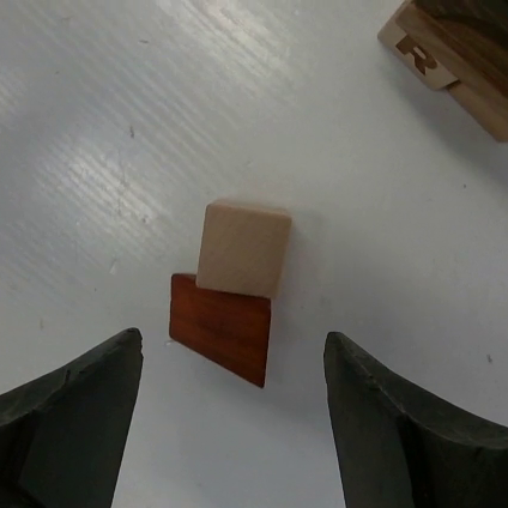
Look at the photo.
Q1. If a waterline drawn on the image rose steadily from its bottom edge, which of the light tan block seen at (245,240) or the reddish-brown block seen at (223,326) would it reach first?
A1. the reddish-brown block

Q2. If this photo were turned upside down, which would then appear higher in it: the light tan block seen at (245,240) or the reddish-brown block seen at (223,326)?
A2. the reddish-brown block

